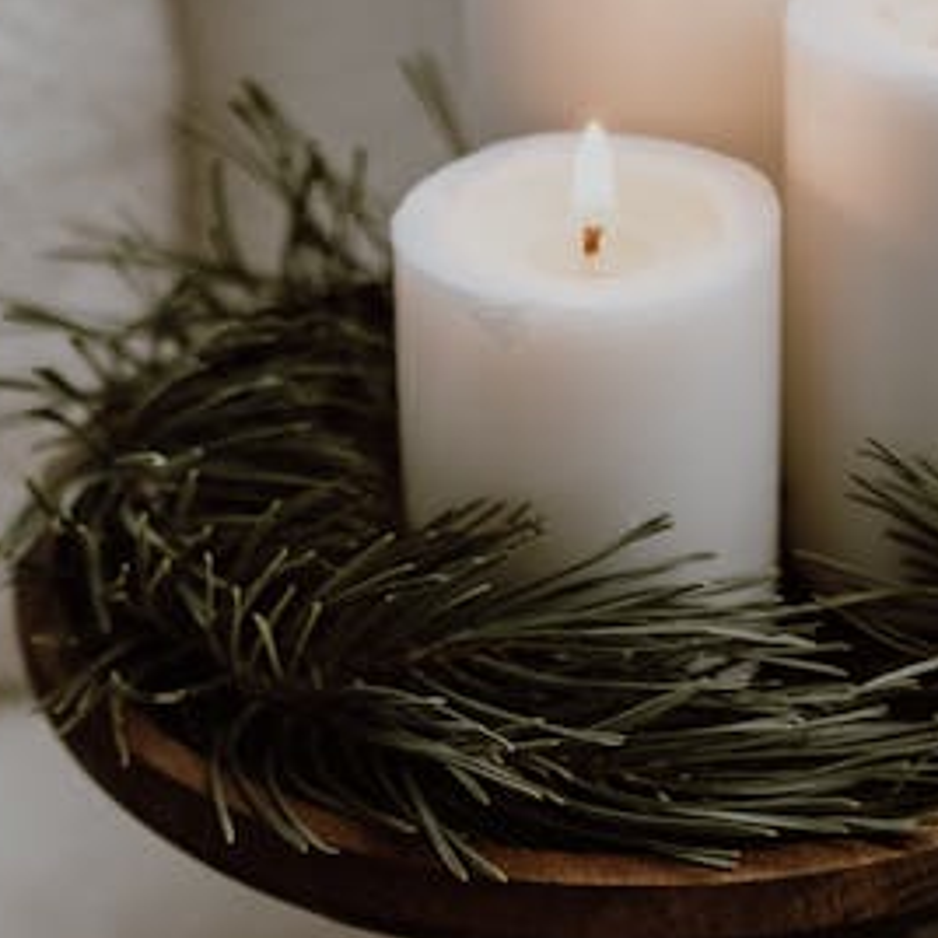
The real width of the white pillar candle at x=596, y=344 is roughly 2.8 inches.
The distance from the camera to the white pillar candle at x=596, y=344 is 30.7 inches.
